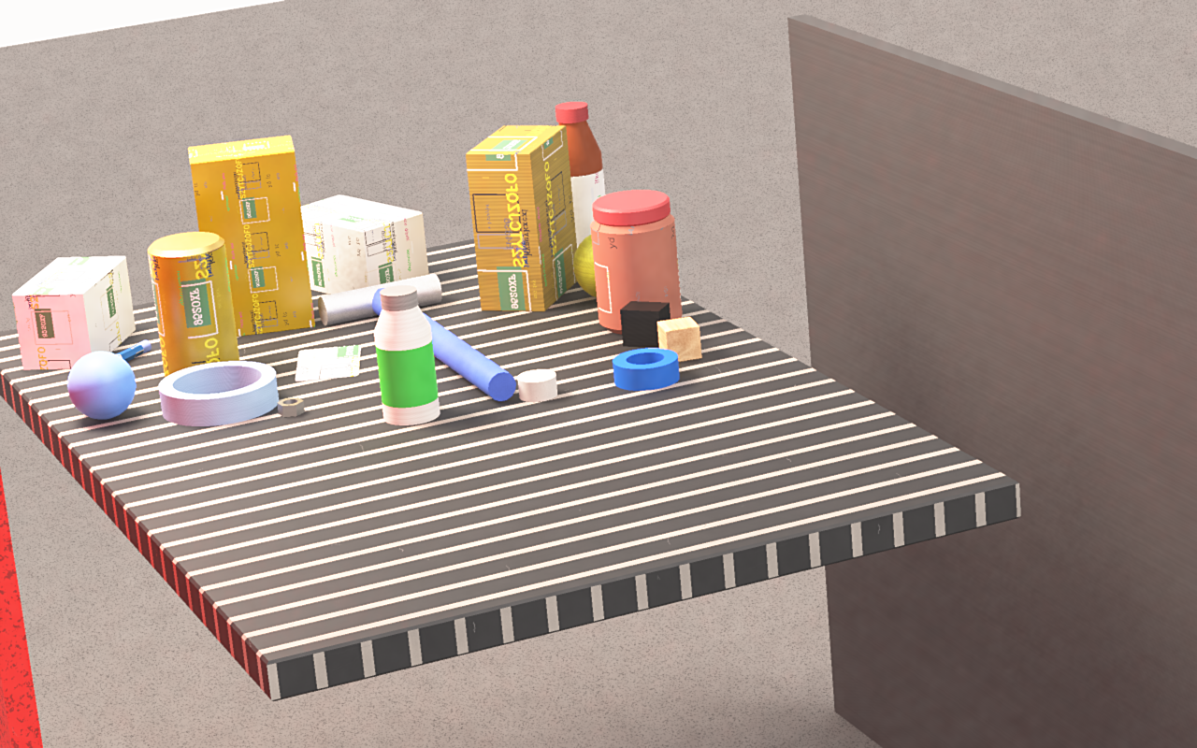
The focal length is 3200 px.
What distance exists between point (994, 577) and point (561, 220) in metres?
0.544

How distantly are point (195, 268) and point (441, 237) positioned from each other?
269.7 centimetres

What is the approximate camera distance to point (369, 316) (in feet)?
9.518

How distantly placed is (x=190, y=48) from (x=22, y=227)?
1.451 meters

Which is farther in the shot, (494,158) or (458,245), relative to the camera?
(458,245)

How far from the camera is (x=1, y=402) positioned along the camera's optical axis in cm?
474.5

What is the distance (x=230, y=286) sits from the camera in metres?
2.864

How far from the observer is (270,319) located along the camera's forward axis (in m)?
2.879

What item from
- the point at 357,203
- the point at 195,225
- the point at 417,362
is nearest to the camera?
the point at 417,362

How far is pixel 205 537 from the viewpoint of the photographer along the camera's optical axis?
239.6 centimetres

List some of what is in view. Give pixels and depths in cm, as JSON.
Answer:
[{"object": "box", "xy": [523, 217], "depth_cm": 284.8}]

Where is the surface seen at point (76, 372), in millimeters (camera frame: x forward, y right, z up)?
(2663, -435, 1)

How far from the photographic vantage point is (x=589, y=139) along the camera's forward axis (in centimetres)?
295.8

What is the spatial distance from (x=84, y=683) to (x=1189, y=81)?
300.0 centimetres

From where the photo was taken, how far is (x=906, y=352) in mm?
3116

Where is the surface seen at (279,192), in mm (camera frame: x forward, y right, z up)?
(2845, -284, 162)

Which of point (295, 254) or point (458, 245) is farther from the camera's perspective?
point (458, 245)

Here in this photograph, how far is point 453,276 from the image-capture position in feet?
9.864
